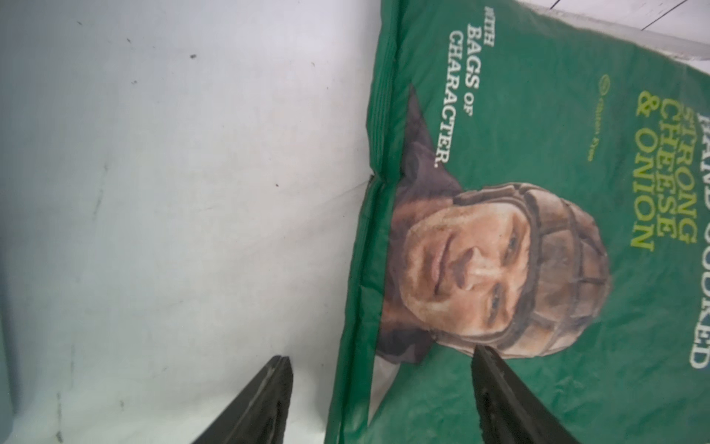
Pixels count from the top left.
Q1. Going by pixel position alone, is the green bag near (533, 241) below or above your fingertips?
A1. above

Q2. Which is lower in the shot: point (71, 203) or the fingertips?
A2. the fingertips

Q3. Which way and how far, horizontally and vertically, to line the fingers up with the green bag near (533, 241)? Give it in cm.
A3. right: 7.3 centimeters, up: 3.3 centimeters

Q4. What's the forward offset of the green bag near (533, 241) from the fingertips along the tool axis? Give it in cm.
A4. 3.0 centimeters

